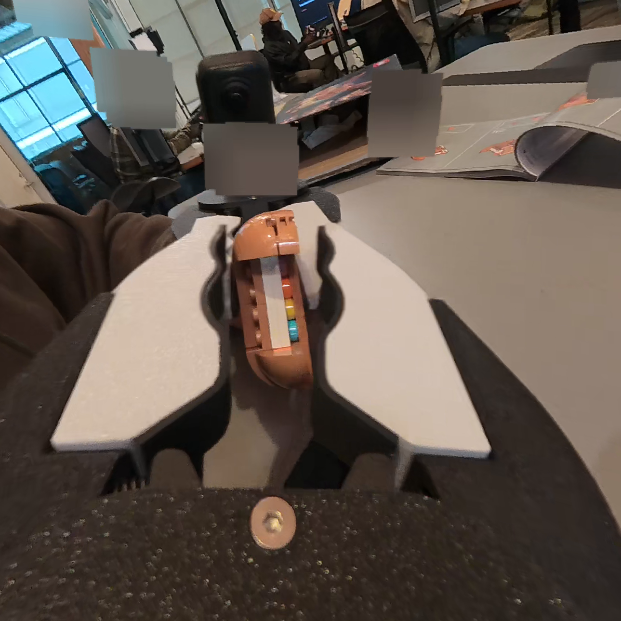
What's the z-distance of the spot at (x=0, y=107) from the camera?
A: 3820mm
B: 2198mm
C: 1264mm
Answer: A: 3820mm
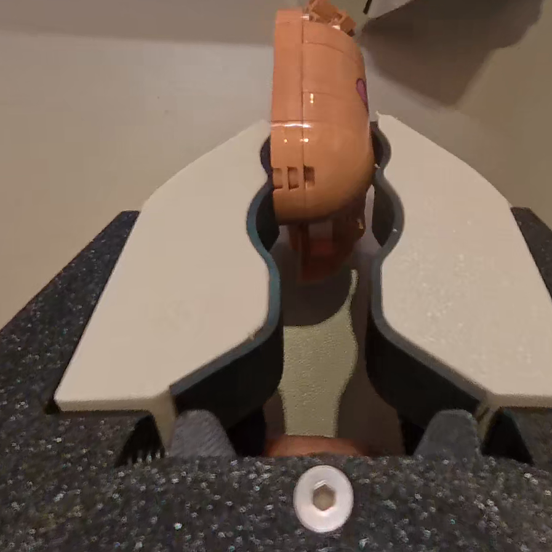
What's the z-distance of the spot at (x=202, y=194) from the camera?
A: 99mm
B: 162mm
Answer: A: 99mm
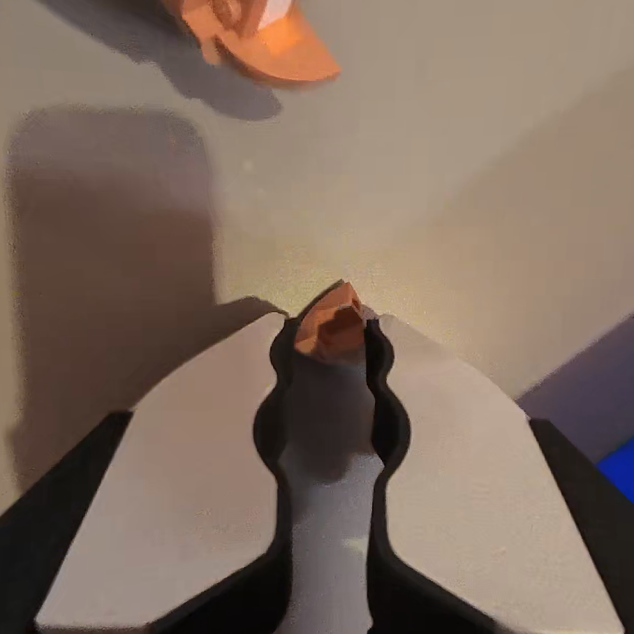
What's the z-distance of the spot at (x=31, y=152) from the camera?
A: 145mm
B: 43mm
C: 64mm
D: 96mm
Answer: A: 145mm
